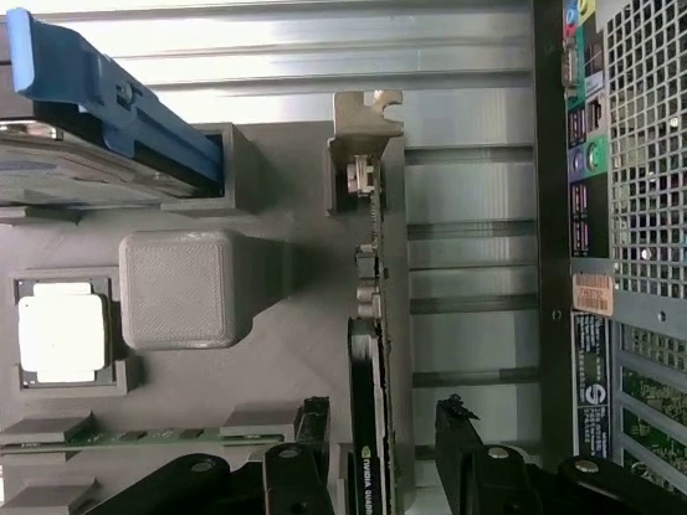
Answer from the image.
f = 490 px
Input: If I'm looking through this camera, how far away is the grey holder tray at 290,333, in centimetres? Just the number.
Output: 25.8
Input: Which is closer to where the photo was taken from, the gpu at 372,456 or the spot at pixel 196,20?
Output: gpu at 372,456
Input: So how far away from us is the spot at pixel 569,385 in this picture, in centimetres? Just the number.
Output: 24.0
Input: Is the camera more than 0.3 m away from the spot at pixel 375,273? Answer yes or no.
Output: no
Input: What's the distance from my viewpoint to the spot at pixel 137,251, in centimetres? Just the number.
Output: 11.7
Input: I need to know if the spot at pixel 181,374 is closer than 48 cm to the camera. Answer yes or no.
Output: yes
